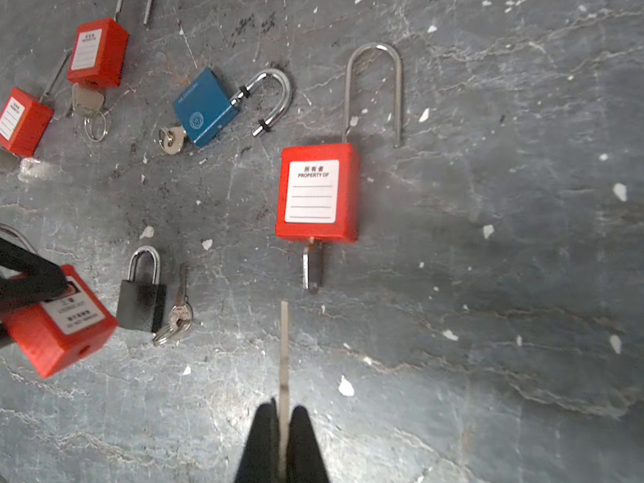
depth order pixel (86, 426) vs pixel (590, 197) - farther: Pixel (86, 426)
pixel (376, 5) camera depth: 21 centimetres
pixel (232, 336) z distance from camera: 22 centimetres
